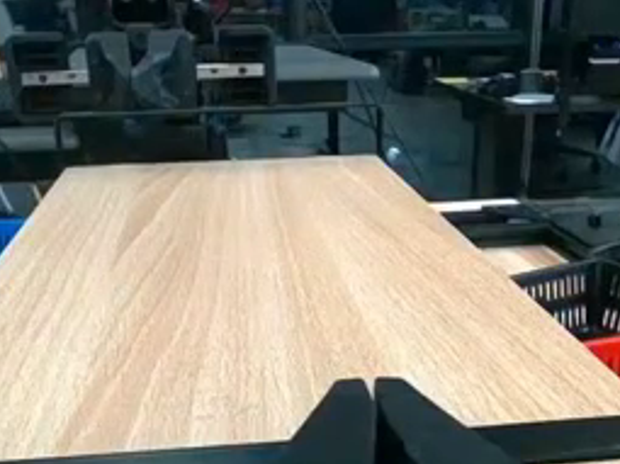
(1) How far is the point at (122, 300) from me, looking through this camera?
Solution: 27.8 cm
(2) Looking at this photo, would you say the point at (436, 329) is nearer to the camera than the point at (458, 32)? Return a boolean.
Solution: true
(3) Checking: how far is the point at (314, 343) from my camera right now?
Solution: 24.4 cm
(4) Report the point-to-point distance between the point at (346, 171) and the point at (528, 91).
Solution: 236.4 cm
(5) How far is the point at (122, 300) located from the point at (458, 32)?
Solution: 374.2 cm
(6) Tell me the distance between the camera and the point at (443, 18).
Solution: 380.1 cm
